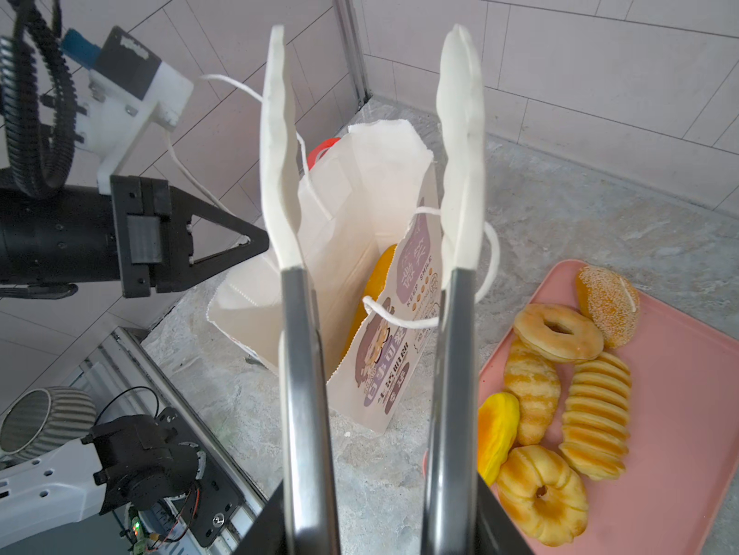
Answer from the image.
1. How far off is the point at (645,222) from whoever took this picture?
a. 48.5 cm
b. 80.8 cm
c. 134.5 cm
a.
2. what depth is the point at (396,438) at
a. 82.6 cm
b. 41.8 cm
b.
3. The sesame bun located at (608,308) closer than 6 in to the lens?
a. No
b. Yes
a.
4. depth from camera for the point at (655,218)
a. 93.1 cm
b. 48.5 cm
b.
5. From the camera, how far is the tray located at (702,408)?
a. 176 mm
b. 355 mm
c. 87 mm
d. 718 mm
b.
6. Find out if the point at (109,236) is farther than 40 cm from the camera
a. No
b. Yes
a.
